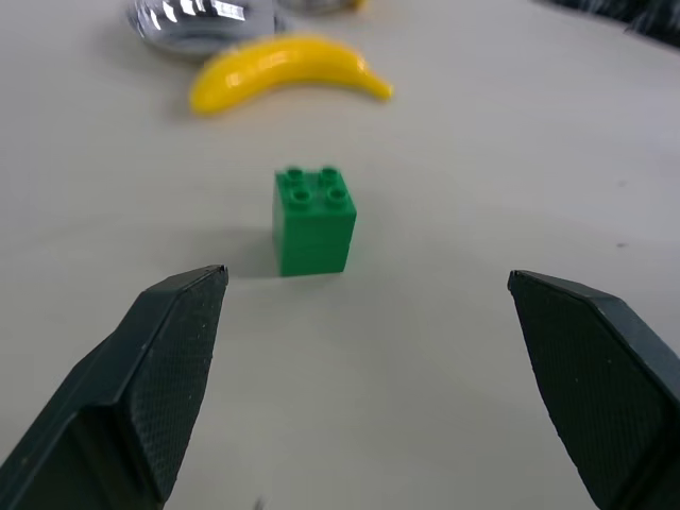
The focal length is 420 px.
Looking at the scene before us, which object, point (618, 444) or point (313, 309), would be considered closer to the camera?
point (618, 444)

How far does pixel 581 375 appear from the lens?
0.07 metres

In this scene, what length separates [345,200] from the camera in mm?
184

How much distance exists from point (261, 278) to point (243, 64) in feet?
0.60

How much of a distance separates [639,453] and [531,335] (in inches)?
1.31

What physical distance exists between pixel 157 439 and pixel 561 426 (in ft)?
0.24

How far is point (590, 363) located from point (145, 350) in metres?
0.07

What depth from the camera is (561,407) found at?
0.08 meters

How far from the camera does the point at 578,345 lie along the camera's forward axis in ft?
0.25

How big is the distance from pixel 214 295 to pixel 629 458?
0.08 m

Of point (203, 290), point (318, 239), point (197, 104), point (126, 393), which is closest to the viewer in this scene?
point (126, 393)

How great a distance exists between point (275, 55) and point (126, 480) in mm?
307

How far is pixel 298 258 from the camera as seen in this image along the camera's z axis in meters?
0.19

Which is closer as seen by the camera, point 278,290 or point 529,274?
point 529,274

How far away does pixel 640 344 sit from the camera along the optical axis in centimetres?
6.5

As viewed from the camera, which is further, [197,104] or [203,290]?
[197,104]

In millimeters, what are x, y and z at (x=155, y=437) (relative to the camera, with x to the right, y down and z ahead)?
(-28, 28, 64)

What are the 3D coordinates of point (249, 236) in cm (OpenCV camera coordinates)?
(-4.7, -1.0, 21.8)

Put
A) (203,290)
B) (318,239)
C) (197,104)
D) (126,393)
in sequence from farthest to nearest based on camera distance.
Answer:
(197,104) → (318,239) → (203,290) → (126,393)

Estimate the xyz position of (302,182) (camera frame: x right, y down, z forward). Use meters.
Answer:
(-0.017, -0.034, 0.192)

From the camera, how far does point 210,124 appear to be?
0.955 feet

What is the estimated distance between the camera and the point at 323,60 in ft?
1.05

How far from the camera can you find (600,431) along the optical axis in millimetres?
68
